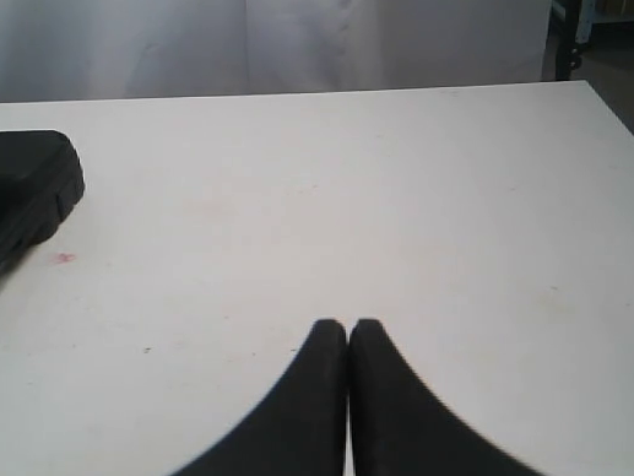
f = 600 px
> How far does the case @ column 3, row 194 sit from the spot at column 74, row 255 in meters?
roughly 0.063 metres
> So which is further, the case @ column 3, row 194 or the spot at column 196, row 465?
the case @ column 3, row 194
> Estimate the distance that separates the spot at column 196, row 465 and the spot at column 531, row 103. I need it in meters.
roughly 0.620 metres
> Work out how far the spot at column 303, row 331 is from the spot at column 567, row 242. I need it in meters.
roughly 0.203 metres
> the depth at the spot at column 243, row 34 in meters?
roughly 0.781 metres
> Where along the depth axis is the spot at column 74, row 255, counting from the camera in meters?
roughly 0.449 metres
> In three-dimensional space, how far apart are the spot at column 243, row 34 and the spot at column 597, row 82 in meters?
roughly 1.833 metres
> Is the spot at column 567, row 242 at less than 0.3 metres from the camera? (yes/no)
no
